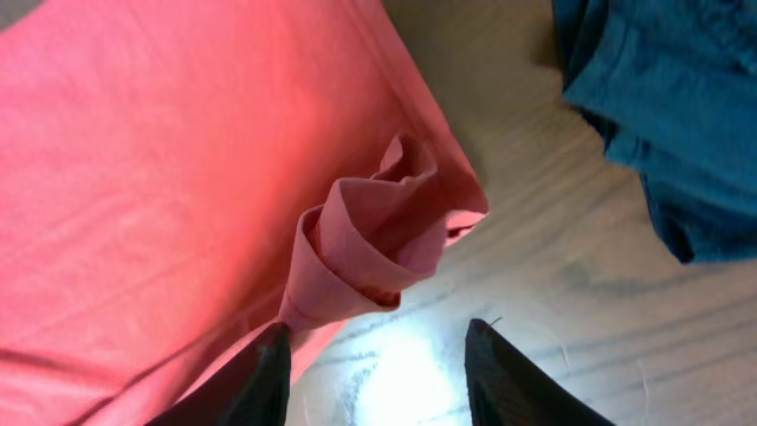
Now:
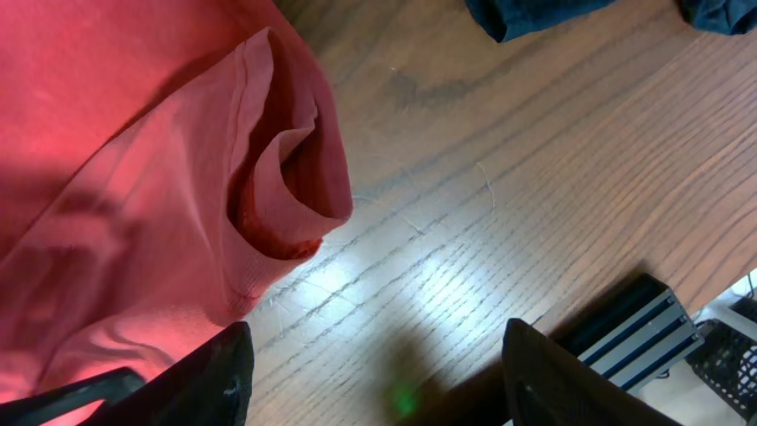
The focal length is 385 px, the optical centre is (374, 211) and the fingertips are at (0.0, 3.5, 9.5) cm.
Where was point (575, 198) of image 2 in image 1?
out of view
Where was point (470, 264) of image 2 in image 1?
out of view
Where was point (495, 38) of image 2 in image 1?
[677, 257]
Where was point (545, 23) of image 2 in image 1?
[734, 257]
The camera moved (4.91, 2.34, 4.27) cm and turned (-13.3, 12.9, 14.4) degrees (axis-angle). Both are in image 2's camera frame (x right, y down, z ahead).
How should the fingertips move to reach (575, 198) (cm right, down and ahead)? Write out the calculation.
In image 1: out of view, so can't triangulate
Depth by eye ≈ 23.1 cm
Right of the camera = (x − centre x) × depth ÷ focal length = (575 − 374) × 23.1 ÷ 385 = 12.1 cm
Down from the camera = (y − centre y) × depth ÷ focal length = (198 − 211) × 23.1 ÷ 385 = -0.8 cm
From the fingertips = (right, down, depth) − fingertips = (12.1, -0.8, 23.1) − (0.0, 3.5, 9.5) = (12.1, -4.3, 13.6) cm
If I closed now, would that point be between the fingertips? no
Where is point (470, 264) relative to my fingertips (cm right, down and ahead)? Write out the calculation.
In image 1: out of view, so can't triangulate
Depth by eye ≈ 23.6 cm
Right of the camera = (x − centre x) × depth ÷ focal length = (470 − 374) × 23.6 ÷ 385 = 5.9 cm
Down from the camera = (y − centre y) × depth ÷ focal length = (264 − 211) × 23.6 ÷ 385 = 3.2 cm
From the fingertips = (right, down, depth) − fingertips = (5.9, 3.2, 23.6) − (0.0, 3.5, 9.5) = (5.9, -0.3, 14.1) cm
If I closed now, would that point be between the fingertips? no
